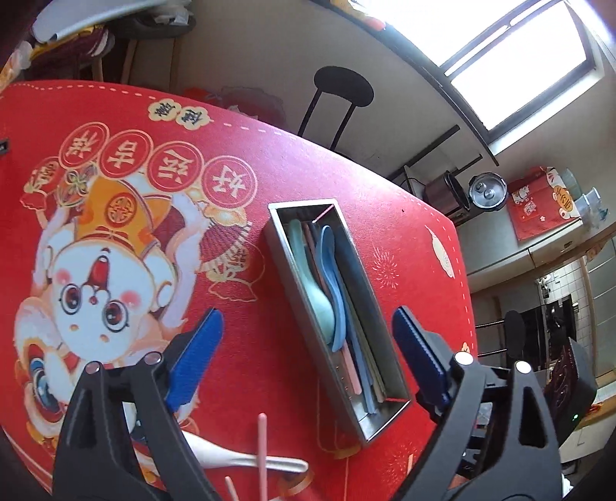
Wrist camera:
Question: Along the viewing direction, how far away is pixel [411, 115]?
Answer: Maybe 102.0 cm.

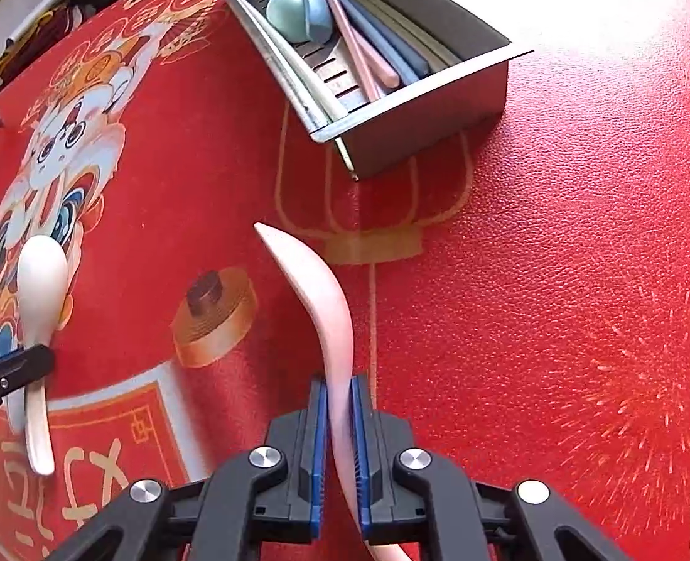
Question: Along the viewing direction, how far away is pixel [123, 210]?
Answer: Maybe 20.7 cm.

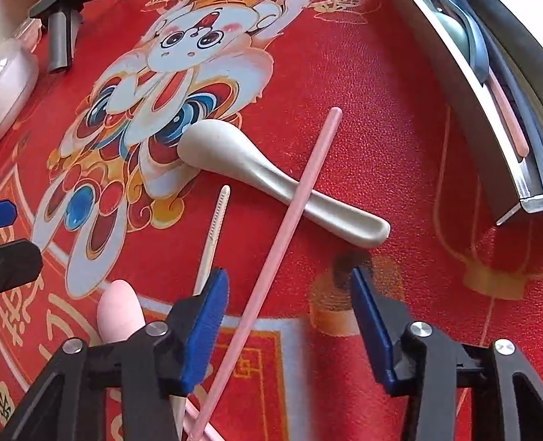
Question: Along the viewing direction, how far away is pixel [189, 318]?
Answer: Maybe 8.7 cm.

